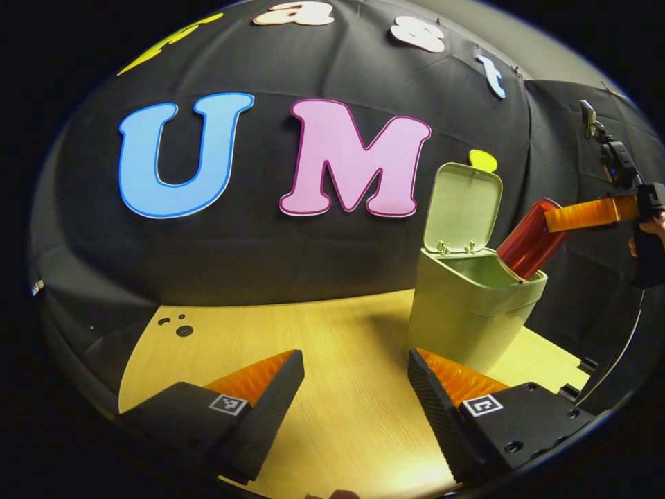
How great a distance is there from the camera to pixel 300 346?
1.539 feet

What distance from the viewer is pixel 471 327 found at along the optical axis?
256mm

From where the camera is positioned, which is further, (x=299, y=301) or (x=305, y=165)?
(x=299, y=301)

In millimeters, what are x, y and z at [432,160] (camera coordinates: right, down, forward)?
(271, -285, 525)

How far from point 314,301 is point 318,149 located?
18.11 inches

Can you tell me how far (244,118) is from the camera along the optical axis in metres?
0.366

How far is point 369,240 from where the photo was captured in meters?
0.578

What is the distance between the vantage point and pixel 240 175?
1.367 ft

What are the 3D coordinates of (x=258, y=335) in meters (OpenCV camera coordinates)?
(-0.188, 0.240, 0.493)

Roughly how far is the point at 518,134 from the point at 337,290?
1.018m

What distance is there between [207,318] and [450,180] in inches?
28.05

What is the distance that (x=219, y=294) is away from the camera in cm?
54.5

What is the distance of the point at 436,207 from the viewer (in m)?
0.378

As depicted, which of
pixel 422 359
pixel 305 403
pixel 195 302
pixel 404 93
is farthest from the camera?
pixel 195 302

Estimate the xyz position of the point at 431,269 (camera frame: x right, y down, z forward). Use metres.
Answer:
(0.169, 0.038, 0.349)

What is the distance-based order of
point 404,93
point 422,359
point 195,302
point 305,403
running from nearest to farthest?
point 422,359 → point 305,403 → point 404,93 → point 195,302

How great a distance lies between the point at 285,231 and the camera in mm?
505

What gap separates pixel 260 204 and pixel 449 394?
0.479 metres

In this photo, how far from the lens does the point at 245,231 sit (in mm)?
477

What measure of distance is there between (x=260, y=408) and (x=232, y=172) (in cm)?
46.1

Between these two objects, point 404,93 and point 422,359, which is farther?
point 404,93

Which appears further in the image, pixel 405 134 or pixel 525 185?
pixel 525 185

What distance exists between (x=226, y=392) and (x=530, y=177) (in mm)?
1146
